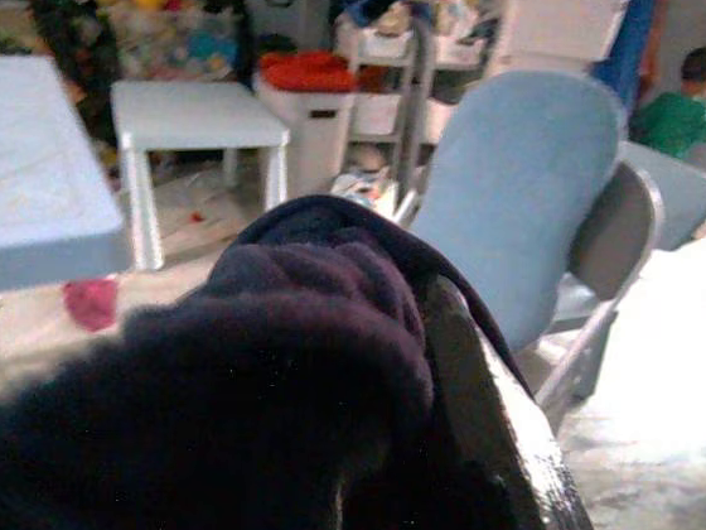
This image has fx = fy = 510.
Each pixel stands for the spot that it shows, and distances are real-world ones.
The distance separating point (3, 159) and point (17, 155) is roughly 0.016 m.
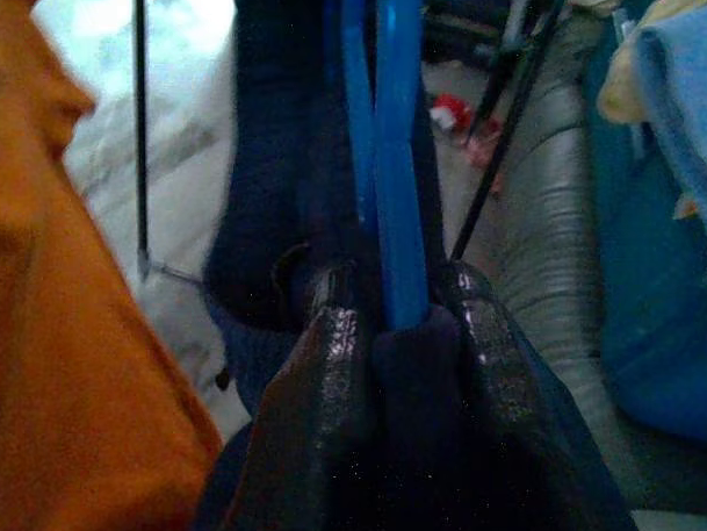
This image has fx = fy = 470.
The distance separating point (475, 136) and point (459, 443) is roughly 1.183 m.
